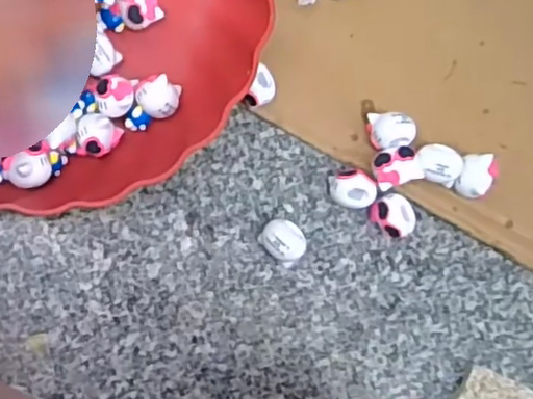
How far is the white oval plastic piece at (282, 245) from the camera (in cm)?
39.1
